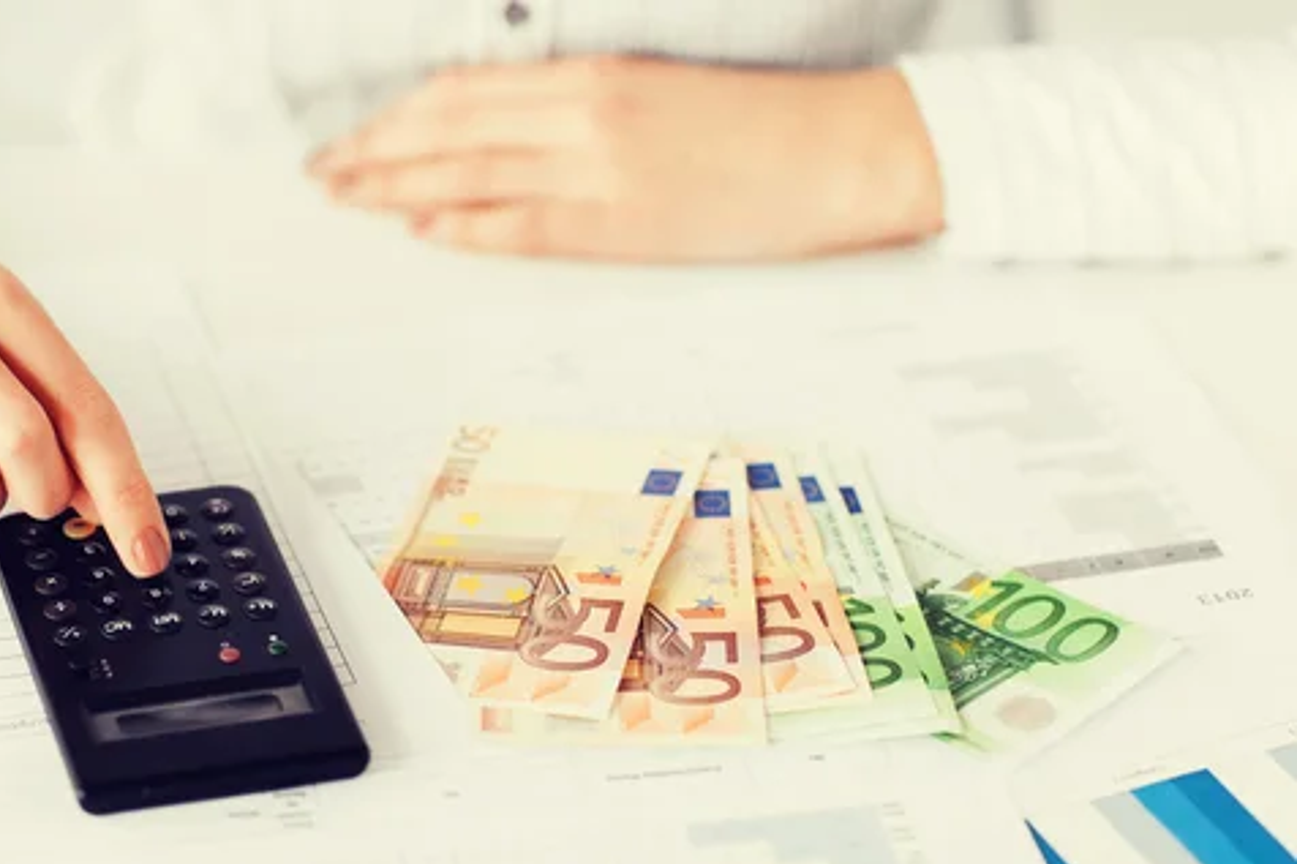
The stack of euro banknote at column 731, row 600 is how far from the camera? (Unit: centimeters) about 93.8 centimeters
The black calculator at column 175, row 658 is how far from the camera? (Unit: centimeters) about 89.5 centimeters
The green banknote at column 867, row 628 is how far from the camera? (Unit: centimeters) about 93.1 centimeters
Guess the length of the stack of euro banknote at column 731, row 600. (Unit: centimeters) about 24.5 centimeters
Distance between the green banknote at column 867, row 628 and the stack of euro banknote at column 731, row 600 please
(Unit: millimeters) about 44 millimeters
